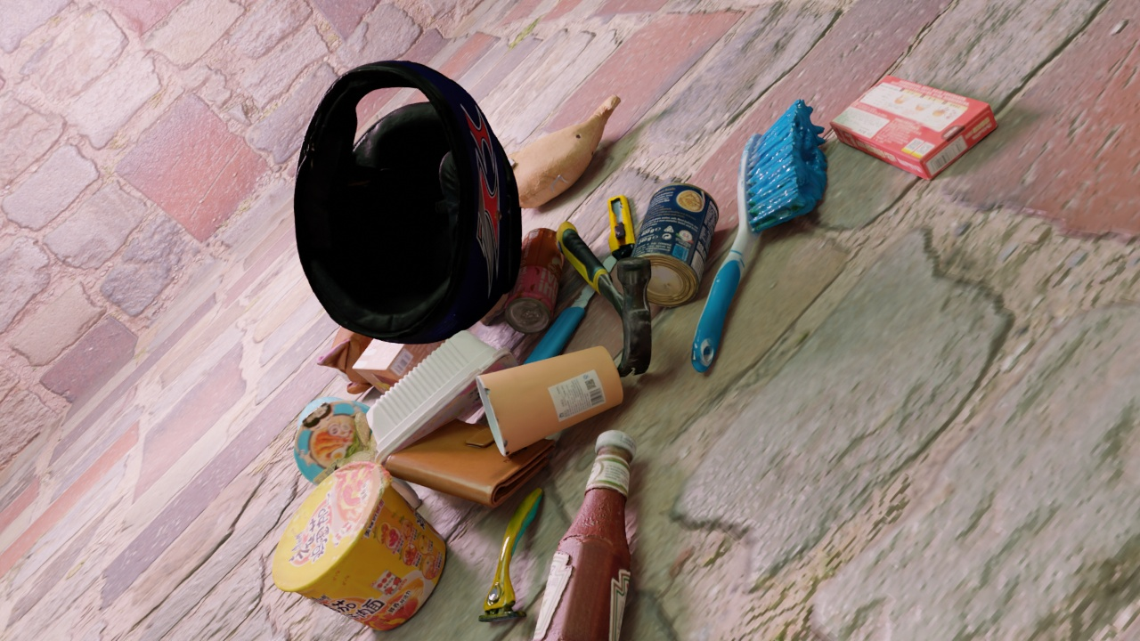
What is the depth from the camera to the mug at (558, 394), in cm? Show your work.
Edge pixels: (486, 418), (619, 375)
Actual size parallel to the image plane: about 13.0 cm
Apparent size = sqrt((619 - 486)^2 + (418 - 375)^2) = 140 px
Focal length: about 820 px
Distance from the camera = focal length * actual size / apparent size = 820 * 13.0 / 140 = 76.1 cm
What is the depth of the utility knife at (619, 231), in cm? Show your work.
Edge pixels: (621, 194), (622, 258)
Actual size parallel to the image plane: about 7.9 cm
Apparent size = sqrt((622 - 621)^2 + (258 - 194)^2) = 64 px
Distance from the camera = focal length * actual size / apparent size = 820 * 7.9 / 64 = 101.2 cm
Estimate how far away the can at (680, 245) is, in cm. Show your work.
Edge pixels: (689, 183), (655, 305)
Actual size parallel to the image plane: about 12.9 cm
Apparent size = sqrt((689 - 655)^2 + (305 - 183)^2) = 127 px
Distance from the camera = focal length * actual size / apparent size = 820 * 12.9 / 127 = 83.3 cm
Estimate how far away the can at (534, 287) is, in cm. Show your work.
Edge pixels: (552, 229), (523, 333)
Actual size parallel to the image plane: about 13.3 cm
Apparent size = sqrt((552 - 523)^2 + (333 - 229)^2) = 108 px
Distance from the camera = focal length * actual size / apparent size = 820 * 13.3 / 108 = 101.0 cm
